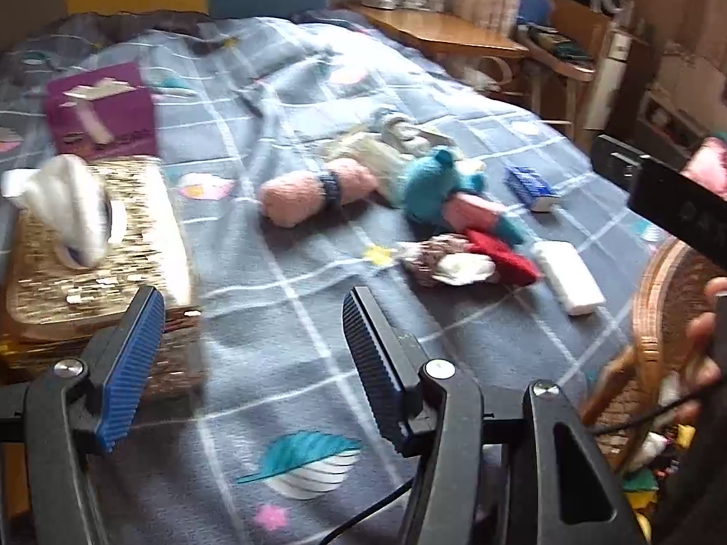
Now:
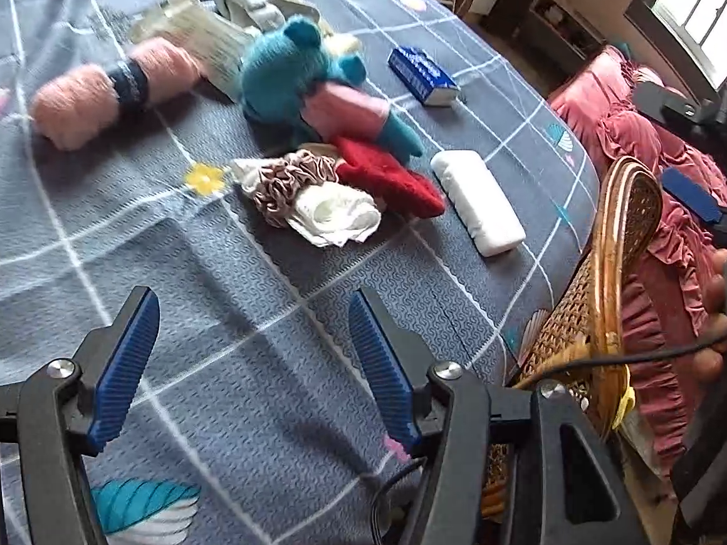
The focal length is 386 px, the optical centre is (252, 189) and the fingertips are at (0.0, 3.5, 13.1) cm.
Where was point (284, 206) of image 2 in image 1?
[432, 266]
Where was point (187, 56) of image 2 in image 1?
[367, 172]
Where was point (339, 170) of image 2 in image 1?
[467, 247]
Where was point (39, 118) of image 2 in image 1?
[267, 202]
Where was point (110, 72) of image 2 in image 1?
[319, 177]
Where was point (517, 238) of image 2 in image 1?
[594, 303]
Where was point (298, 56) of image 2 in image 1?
[442, 173]
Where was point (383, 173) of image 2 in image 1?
[496, 252]
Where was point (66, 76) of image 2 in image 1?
[287, 176]
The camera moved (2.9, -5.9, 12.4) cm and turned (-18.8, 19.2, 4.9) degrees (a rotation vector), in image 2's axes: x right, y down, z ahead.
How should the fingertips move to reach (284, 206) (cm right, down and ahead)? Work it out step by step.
Same point in image 1: (432, 266)
Lens distortion: too large to triangulate
Estimated depth ≈ 21.8 cm
Right of the camera = (x − centre x) × depth / focal length = (284 − 252) × 21.8 / 386 = 1.8 cm
Down from the camera = (y − centre y) × depth / focal length = (206 − 189) × 21.8 / 386 = 1.0 cm
From the fingertips = (right, down, depth) − fingertips = (1.8, 1.0, 21.8) − (0.0, 3.5, 13.1) = (1.8, -2.5, 8.7) cm
Would the fingertips close on that exact spot? no
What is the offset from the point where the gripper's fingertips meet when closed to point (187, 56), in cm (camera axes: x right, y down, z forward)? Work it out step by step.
Same point in image 1: (367, 172)
Lens distortion: too large to triangulate
Estimated depth ≈ 28.8 cm
Right of the camera ≈ -5.1 cm
Down from the camera ≈ -10.6 cm
From the fingertips = (right, down, depth) − fingertips = (-5.1, -10.6, 28.8) − (0.0, 3.5, 13.1) = (-5.1, -14.1, 15.7) cm
Would the fingertips close on that exact spot? no
